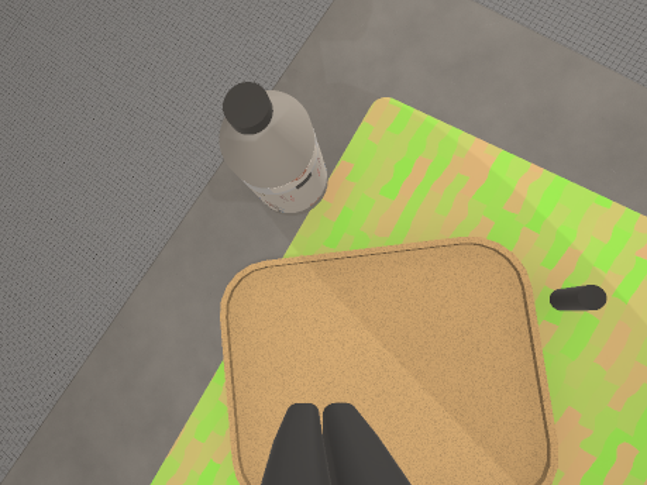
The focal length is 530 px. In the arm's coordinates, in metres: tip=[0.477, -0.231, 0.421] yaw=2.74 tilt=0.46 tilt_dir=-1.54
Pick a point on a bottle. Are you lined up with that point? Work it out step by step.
Bottle: at (272, 148)
Spot straight below the gripper: (363, 336)
Offset right in the picture ≈ -0.053 m
Offset up in the picture ≈ 0.133 m
Picture right, in the arm's axes = (cos(yaw), sin(yaw)) = (cos(2.74), sin(2.74)) = (-0.920, 0.391)
Picture up, in the arm's axes = (-sin(yaw), cos(yaw)) = (-0.391, -0.920)
Move = offset right · picture right + offset up · picture up = -0.053 · (-0.920, 0.391) + 0.133 · (-0.391, -0.920) = (-0.003, -0.143) m
New position = tip + move = (0.477, -0.231) + (-0.003, -0.143) = (0.474, -0.374) m
Distance to move = √((-0.003)² + (-0.143)²) = 0.143 m
Lined up (within 0.02 m)? 0.143 ≥ 0.02, so no
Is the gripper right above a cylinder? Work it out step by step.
Cylinder: at (578, 298)
Spot straight below the gripper: (363, 336)
Offset right in the picture ≈ 0.159 m
Offset up in the picture ≈ 0.032 m
Picture right, in the arm's axes = (cos(yaw), sin(yaw)) = (cos(2.74), sin(2.74)) = (-0.920, 0.391)
Picture up, in the arm's axes = (-sin(yaw), cos(yaw)) = (-0.391, -0.920)
Move = offset right · picture right + offset up · picture up = 0.159 · (-0.920, 0.391) + 0.032 · (-0.391, -0.920) = (-0.159, 0.033) m
New position = tip + move = (0.477, -0.231) + (-0.159, 0.033) = (0.318, -0.198) m
Distance to move = √((-0.159)² + 0.033²) = 0.162 m
Lined up (within 0.02 m)? 0.162 ≥ 0.02, so no
